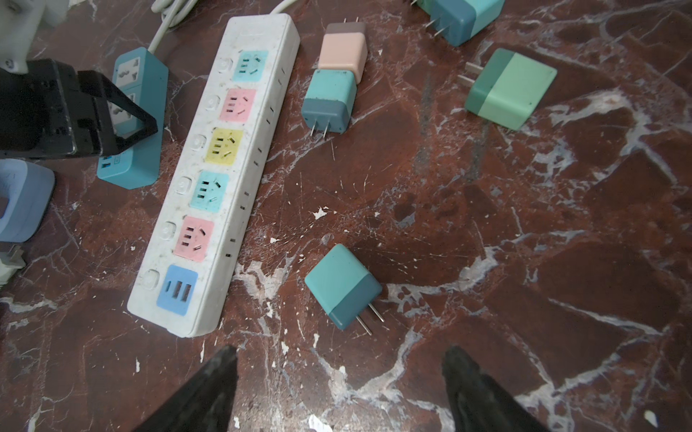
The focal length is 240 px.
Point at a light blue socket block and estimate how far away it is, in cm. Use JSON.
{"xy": [340, 281], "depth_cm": 18.0}
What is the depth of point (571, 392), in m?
0.154
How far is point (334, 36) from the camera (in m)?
0.234
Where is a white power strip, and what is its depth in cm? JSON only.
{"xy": [188, 264], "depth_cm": 21.2}
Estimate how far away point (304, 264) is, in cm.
21.8
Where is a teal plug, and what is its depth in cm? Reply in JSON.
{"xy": [513, 83], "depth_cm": 18.1}
